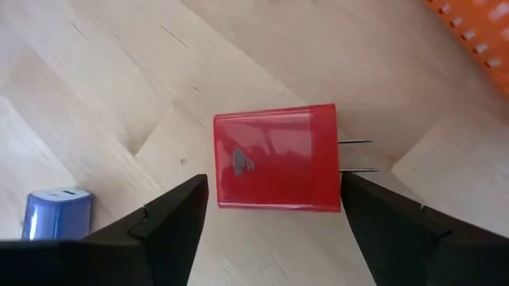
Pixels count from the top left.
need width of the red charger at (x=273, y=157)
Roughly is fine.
about 5 cm

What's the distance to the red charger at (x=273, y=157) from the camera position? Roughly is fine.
about 11 cm

